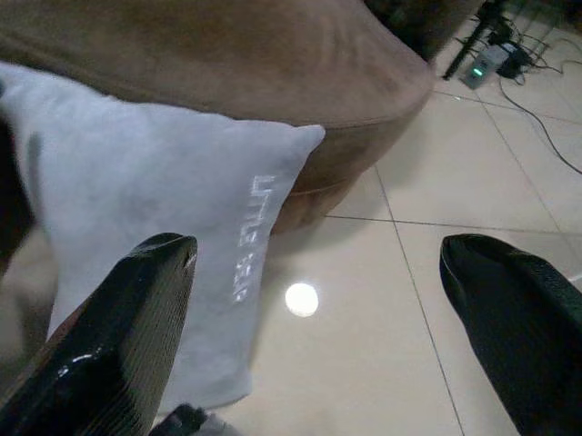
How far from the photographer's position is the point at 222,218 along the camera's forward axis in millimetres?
326

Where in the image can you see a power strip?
[486, 61]

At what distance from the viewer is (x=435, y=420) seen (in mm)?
601

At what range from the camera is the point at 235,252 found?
0.35 m

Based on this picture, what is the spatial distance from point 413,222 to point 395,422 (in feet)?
1.39

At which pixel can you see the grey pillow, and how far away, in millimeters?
(155, 208), 302 millimeters

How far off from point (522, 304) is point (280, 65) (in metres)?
0.34

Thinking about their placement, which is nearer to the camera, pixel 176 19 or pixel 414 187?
pixel 176 19

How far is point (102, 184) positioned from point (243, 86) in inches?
6.07

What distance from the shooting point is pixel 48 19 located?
30.8cm

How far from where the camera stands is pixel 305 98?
14.80 inches

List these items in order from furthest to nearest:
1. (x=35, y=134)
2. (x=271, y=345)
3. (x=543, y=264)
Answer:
(x=271, y=345), (x=35, y=134), (x=543, y=264)

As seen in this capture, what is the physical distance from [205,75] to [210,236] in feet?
0.48

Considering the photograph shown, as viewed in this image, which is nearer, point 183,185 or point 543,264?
point 543,264

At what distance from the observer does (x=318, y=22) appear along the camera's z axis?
1.327 ft

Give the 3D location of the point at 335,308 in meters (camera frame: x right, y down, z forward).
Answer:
(0.083, 0.168, 0.664)

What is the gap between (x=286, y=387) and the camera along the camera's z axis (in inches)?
22.05

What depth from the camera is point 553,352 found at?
6.3cm

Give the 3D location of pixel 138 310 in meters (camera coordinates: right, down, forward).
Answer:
(-0.026, 0.017, 0.064)
